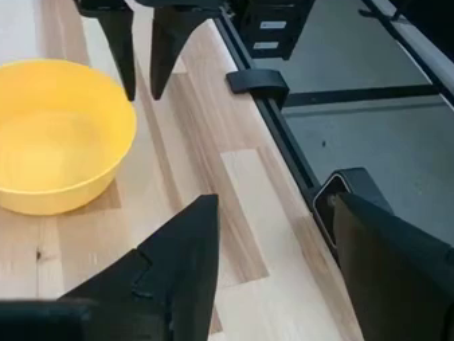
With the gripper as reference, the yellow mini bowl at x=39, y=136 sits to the left.
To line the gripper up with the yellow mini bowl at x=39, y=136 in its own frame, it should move 165mm to the left and 54mm down.
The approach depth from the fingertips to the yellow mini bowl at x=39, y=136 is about 213mm.
